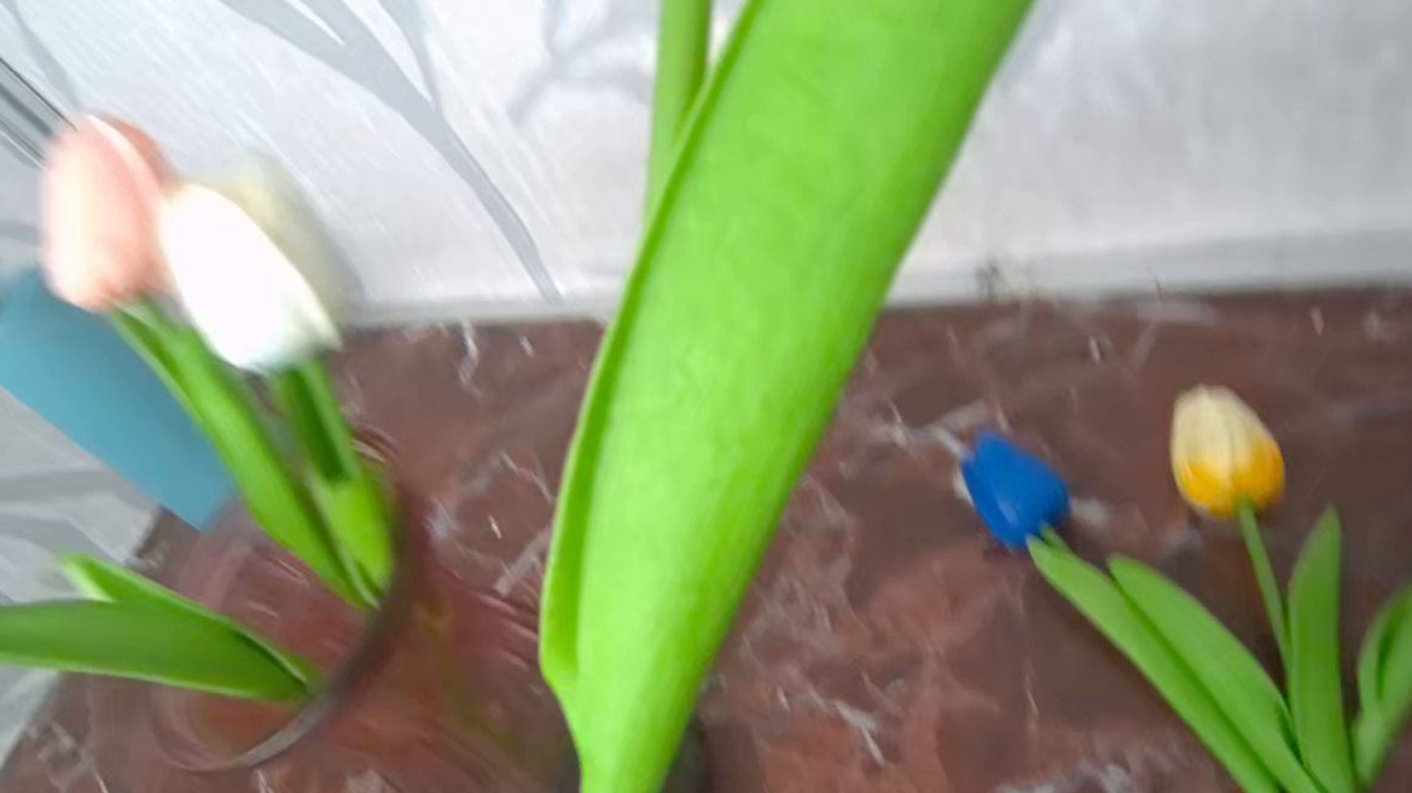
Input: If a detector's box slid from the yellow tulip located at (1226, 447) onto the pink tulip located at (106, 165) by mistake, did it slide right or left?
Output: left
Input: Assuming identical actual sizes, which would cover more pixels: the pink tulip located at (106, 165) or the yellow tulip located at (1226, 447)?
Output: the pink tulip
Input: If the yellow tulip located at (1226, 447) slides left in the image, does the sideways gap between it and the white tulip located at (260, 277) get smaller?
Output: yes
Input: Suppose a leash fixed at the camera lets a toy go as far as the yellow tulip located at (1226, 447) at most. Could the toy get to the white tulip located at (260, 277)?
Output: yes
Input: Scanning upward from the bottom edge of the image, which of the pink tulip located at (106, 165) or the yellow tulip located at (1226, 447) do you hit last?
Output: the pink tulip
